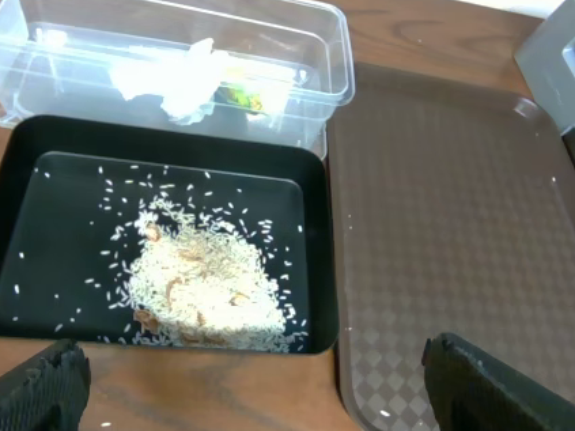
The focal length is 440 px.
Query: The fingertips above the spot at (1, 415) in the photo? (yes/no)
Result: Yes.
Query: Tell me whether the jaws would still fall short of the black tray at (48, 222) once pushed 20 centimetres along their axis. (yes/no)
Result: Yes.
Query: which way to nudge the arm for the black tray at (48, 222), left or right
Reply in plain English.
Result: Left for the black tray at (48, 222).
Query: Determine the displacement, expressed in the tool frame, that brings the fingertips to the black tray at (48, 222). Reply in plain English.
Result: Shift 17.1 centimetres left, 10.5 centimetres down and 25.4 centimetres forward.
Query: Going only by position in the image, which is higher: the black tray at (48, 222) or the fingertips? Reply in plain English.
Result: In the image, the black tray at (48, 222) appears higher than the fingertips.
